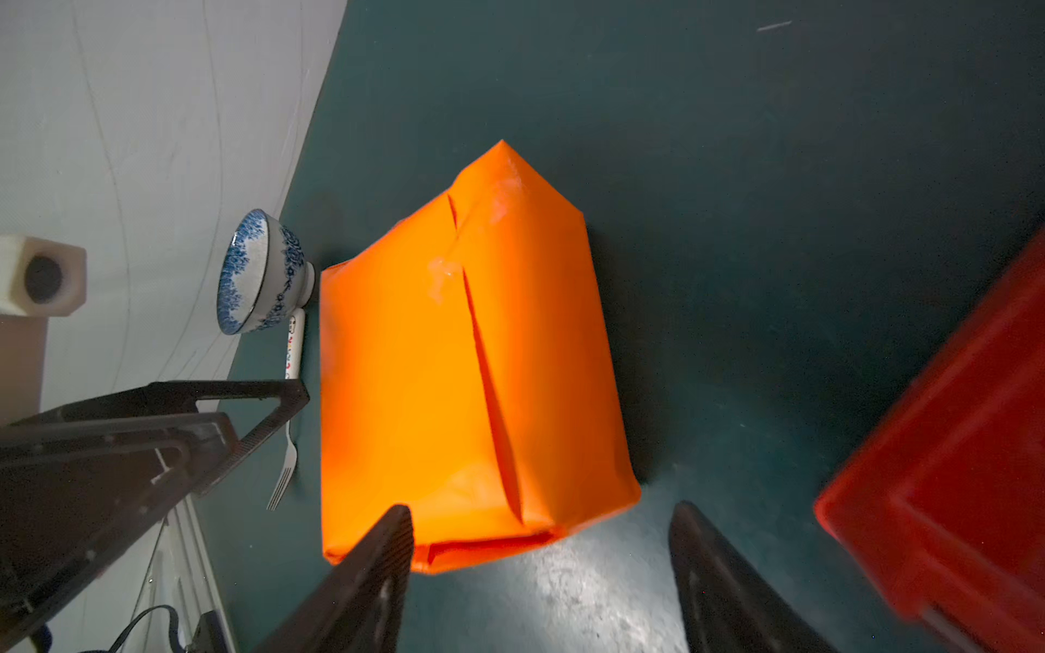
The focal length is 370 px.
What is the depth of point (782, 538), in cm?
13.7
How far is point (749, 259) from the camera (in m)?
0.16
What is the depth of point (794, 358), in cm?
14.4
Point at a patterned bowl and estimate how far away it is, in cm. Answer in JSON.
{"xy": [266, 282], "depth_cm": 32.8}
